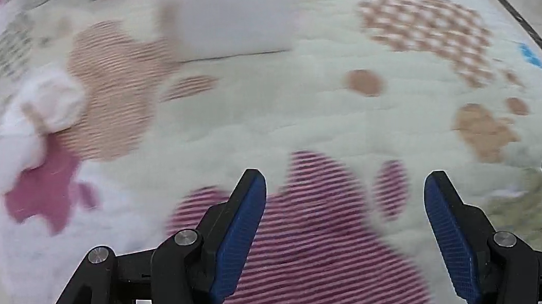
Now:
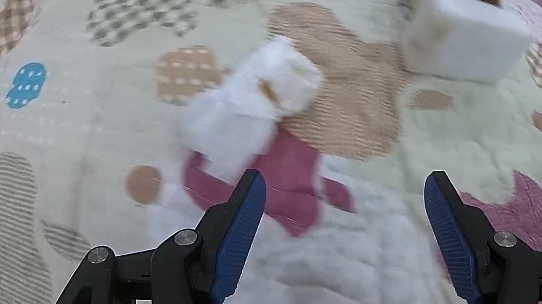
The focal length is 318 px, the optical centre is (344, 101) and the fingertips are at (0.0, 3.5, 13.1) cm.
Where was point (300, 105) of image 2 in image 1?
[66, 120]
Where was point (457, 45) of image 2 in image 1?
[197, 20]
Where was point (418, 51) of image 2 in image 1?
[172, 38]
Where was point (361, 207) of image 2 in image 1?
[103, 206]
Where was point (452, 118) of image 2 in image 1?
[210, 101]
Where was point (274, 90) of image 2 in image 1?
[35, 111]
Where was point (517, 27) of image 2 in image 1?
out of view
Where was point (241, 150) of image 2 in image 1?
[10, 167]
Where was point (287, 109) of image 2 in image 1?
[51, 126]
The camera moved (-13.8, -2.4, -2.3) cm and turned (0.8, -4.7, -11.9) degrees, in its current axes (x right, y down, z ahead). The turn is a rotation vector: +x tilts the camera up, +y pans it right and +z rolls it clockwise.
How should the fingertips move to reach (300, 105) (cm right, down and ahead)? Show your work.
Match in image 1: (66, 120)
Lens distortion: too large to triangulate
Depth ≈ 18.1 cm
Right of the camera = (x − centre x) × depth ÷ focal length = (300 − 344) × 18.1 ÷ 318 = -2.5 cm
Down from the camera = (y − centre y) × depth ÷ focal length = (105 − 101) × 18.1 ÷ 318 = 0.2 cm
From the fingertips = (right, down, depth) − fingertips = (-2.5, 0.2, 18.1) − (0.0, 3.5, 13.1) = (-2.5, -3.3, 5.0) cm
Between the fingers? no
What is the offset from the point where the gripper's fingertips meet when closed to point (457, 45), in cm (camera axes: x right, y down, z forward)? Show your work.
Match in image 1: (197, 20)
Lens distortion: too large to triangulate
Depth ≈ 20.0 cm
Right of the camera ≈ 7.5 cm
Down from the camera ≈ -3.7 cm
From the fingertips = (right, down, depth) − fingertips = (7.5, -3.7, 20.0) − (0.0, 3.5, 13.1) = (7.5, -7.2, 6.9) cm
Between the fingers? no
